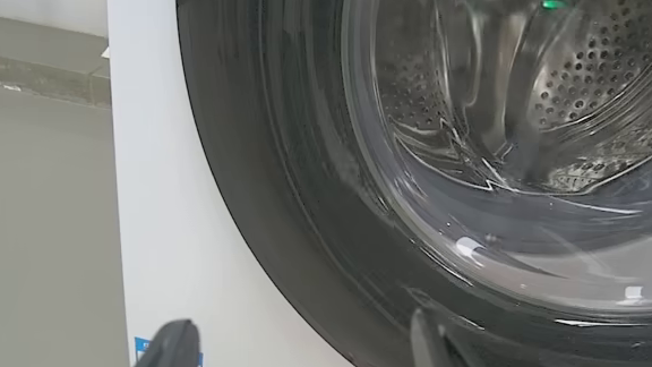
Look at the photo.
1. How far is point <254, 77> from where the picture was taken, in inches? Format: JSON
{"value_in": 13}
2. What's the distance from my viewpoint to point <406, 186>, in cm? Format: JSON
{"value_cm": 40}
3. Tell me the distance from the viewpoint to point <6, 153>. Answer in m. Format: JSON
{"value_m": 0.94}
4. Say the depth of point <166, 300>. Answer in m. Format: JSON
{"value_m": 0.46}
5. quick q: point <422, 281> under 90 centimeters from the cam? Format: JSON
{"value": true}
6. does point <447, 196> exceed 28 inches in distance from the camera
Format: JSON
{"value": false}
